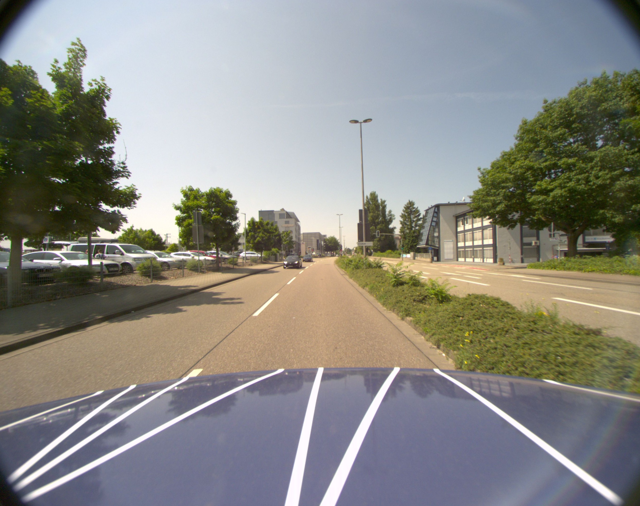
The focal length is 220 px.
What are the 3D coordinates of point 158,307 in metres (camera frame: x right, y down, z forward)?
(-5.26, 1.67, 7.24)

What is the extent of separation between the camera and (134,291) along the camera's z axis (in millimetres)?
9418

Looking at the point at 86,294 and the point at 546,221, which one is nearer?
the point at 86,294

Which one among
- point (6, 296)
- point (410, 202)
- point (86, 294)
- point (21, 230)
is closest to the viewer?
point (21, 230)

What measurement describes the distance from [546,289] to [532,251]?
39.7 meters

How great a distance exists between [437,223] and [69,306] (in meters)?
65.6

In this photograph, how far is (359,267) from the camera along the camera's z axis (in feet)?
49.2

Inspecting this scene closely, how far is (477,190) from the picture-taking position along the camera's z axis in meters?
25.6

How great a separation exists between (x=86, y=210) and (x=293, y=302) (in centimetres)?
783

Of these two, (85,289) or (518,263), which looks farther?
(518,263)

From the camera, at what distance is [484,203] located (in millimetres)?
23224

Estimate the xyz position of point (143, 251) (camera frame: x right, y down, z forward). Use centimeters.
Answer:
(-1186, -28, 1503)

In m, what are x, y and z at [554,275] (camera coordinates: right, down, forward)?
(15.09, 1.30, 14.55)

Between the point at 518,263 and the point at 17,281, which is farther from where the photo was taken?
the point at 518,263

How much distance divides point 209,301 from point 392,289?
21.2ft

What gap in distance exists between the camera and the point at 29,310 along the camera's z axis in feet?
20.9

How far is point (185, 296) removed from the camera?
344 inches

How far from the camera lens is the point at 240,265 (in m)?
24.5

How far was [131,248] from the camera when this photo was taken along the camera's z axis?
46.8 ft

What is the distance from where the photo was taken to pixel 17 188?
19.4 ft

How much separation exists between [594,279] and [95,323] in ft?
71.0

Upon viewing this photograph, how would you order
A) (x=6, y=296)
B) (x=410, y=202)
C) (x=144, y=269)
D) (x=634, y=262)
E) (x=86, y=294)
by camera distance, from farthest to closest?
1. (x=410, y=202)
2. (x=634, y=262)
3. (x=144, y=269)
4. (x=86, y=294)
5. (x=6, y=296)

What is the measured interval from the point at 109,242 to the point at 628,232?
35658mm
